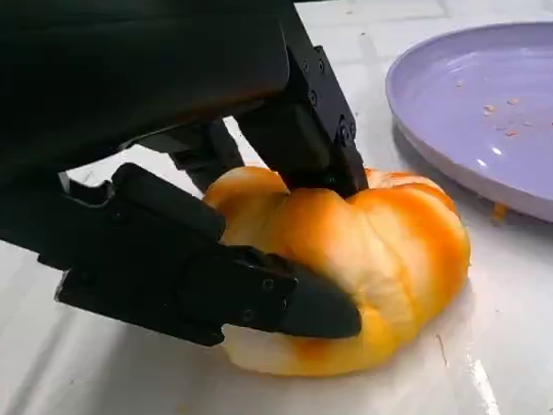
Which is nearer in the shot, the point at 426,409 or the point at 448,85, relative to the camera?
the point at 426,409

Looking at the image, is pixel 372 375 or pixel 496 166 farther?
pixel 496 166

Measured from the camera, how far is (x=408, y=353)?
0.145 m

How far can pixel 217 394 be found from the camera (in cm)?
14.4

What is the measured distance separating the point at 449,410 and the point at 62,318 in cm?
15.6

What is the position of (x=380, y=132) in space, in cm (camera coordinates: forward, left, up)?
(24.9, -6.5, 4.7)

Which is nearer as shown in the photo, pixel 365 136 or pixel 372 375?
pixel 372 375

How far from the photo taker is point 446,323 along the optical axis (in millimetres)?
151

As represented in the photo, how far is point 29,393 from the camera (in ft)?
0.495

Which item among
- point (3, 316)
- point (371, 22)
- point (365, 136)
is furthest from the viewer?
point (371, 22)

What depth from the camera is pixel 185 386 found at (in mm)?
147

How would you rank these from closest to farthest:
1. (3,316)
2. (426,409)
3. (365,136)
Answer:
(426,409)
(3,316)
(365,136)

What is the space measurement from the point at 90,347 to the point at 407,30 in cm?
35.9

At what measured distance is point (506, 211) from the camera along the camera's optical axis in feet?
0.616

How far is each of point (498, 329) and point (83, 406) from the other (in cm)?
15.3

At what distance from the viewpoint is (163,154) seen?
264mm

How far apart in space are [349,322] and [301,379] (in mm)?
42

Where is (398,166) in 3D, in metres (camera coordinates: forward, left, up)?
(0.222, -0.068, 0.023)

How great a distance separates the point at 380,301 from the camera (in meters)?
0.124

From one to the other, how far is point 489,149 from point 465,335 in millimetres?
120

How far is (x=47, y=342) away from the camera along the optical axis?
167 millimetres

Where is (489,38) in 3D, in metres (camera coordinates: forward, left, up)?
(0.283, -0.156, 0.125)

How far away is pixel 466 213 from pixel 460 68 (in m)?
0.139
